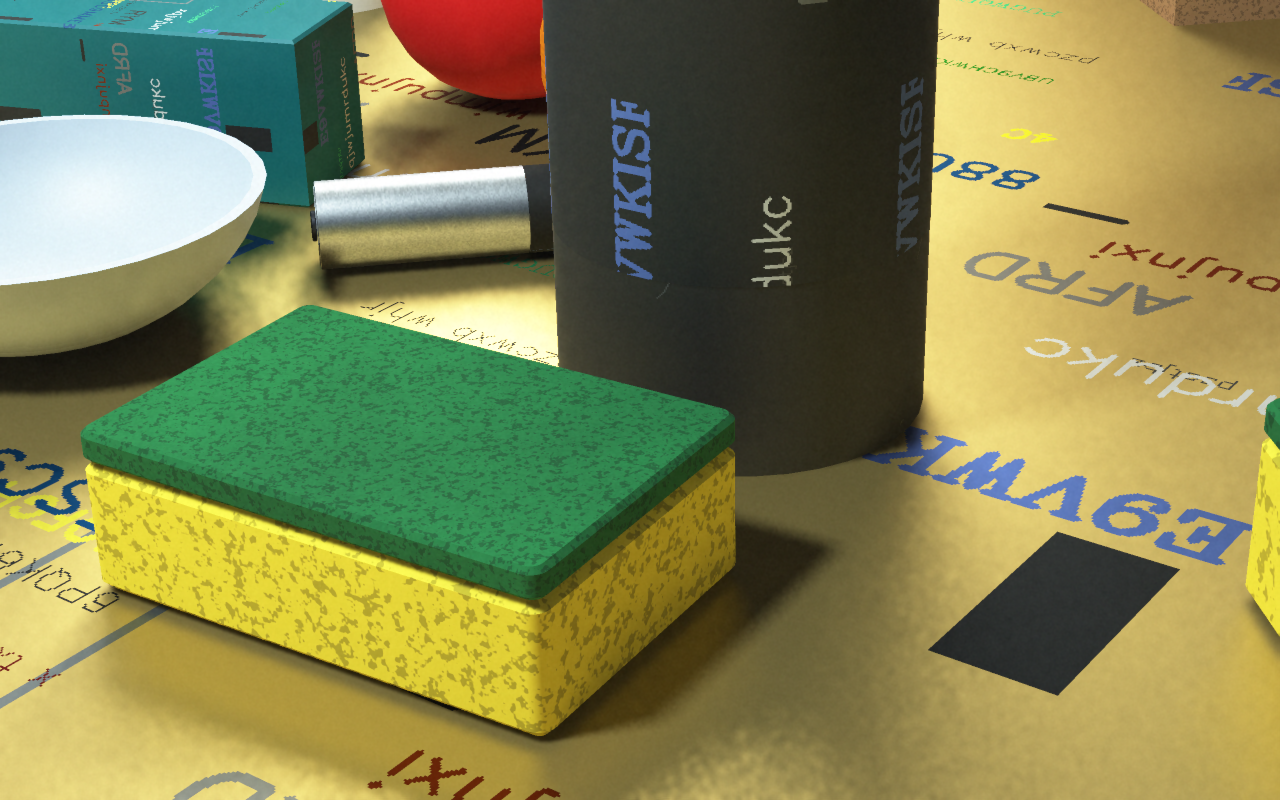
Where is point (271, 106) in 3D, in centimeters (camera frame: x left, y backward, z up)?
(9.2, -54.9, 7.4)

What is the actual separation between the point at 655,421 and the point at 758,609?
0.038m

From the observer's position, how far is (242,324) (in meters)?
0.496

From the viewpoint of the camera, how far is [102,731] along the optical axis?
354 mm

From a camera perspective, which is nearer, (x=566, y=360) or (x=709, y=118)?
(x=709, y=118)

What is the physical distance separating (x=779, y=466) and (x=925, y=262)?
0.051m

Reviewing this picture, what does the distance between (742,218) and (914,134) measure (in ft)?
0.127

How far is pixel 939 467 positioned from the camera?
0.428 metres

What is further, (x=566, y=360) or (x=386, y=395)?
(x=566, y=360)

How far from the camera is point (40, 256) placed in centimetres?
52.4

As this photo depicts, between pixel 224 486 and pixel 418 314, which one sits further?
pixel 418 314

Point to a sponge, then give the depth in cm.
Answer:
(418,509), 35.1 cm

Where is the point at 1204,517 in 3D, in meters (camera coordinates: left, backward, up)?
(-0.105, -0.408, -0.022)

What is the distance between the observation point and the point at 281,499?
1.172ft

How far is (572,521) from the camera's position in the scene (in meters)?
0.347

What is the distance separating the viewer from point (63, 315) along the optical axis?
455 millimetres

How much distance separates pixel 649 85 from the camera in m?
0.395

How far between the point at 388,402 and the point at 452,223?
0.443 feet
